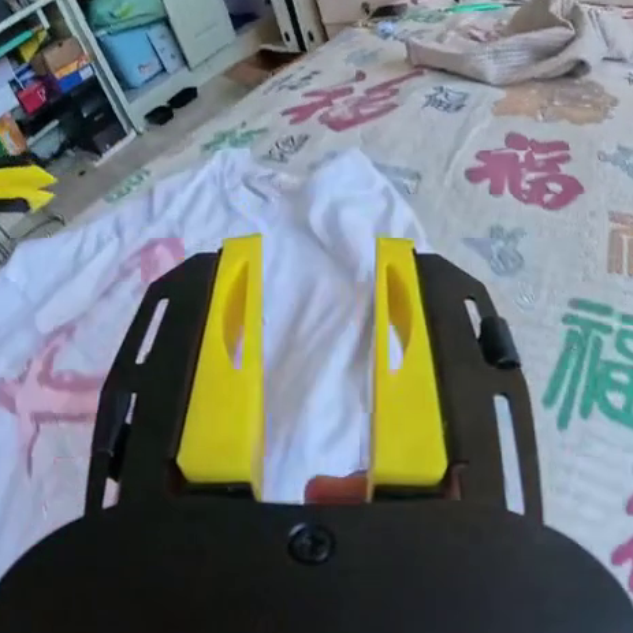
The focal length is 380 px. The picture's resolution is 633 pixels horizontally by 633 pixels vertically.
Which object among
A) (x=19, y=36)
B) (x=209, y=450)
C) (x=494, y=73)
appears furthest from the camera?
(x=19, y=36)

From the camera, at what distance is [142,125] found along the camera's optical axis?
1.765 meters

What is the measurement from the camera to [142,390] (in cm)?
7.4

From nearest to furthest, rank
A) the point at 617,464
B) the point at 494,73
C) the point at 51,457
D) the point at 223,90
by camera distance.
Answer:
the point at 617,464 → the point at 51,457 → the point at 494,73 → the point at 223,90

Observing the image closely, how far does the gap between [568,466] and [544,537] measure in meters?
0.206

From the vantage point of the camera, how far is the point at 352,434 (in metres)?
0.255

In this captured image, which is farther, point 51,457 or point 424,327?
point 51,457

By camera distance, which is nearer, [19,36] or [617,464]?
[617,464]

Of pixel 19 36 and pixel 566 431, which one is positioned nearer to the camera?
pixel 566 431

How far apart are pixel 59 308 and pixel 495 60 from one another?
26.35 inches

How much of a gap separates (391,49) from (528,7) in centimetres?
27.4

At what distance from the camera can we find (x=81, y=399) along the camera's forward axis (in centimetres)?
32.0

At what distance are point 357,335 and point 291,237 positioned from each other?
0.133m

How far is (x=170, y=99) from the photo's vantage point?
5.976ft

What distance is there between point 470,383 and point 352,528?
0.126 ft

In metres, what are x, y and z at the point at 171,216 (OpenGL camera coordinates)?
(-0.184, 0.121, -0.451)

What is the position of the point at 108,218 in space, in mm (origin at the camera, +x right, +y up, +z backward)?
(-297, 130, -486)

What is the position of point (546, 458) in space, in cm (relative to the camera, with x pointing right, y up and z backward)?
(14.1, -9.4, -21.1)

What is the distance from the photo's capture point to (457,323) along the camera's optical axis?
0.085 m

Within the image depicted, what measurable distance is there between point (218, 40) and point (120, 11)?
62.5cm

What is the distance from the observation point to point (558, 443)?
213 mm

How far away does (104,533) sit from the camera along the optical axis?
0.160ft

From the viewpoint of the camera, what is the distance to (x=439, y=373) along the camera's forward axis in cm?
7.6
